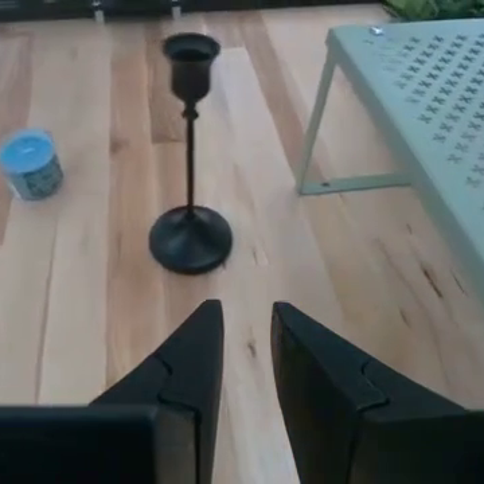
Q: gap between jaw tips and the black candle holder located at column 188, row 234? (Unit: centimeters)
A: Estimated at 24.4 cm.
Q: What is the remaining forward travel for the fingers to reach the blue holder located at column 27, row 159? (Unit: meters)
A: 0.280 m.
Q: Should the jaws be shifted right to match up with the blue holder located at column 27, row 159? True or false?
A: False
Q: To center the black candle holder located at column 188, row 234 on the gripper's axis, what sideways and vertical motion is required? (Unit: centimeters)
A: You'd move 2.6 cm left and 6.0 cm down.
